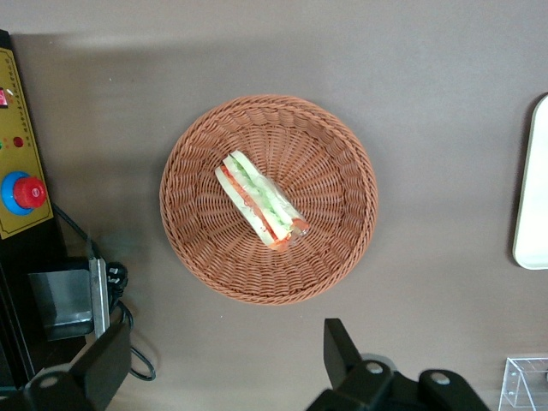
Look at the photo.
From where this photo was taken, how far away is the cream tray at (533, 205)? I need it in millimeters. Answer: Roughly 491 mm from the viewpoint.
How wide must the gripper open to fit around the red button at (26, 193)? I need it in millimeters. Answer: Around 41 mm, I'd say.
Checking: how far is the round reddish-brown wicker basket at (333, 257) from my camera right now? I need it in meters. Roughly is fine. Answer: Around 0.48 m.
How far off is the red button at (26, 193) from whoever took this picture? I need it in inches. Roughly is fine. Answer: The camera is 17 in from the red button at (26, 193).
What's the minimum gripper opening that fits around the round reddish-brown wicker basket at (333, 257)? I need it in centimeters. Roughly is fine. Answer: It's about 29 cm across.
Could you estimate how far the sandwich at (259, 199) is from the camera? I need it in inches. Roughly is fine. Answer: The sandwich at (259, 199) sits about 16 in away.
